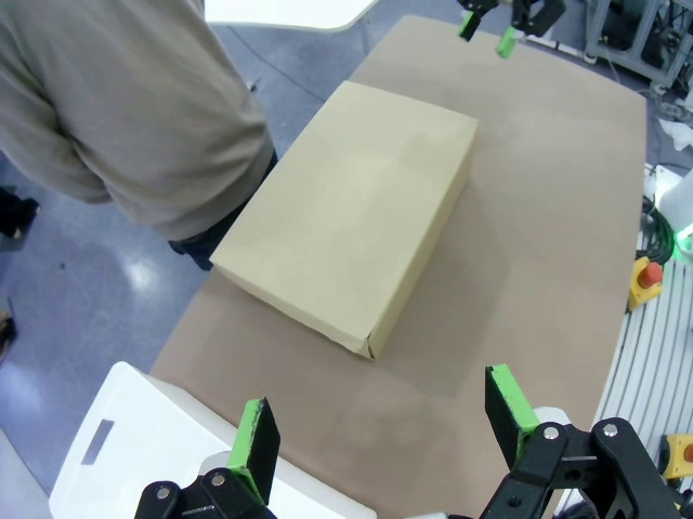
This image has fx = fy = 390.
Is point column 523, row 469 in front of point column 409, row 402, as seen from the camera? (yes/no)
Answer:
Yes.
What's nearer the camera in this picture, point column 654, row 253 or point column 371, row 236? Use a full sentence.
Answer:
For point column 654, row 253 versus point column 371, row 236, closer to the camera is point column 371, row 236.
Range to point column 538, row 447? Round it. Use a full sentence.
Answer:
The distance between the lens and point column 538, row 447 is 8 centimeters.
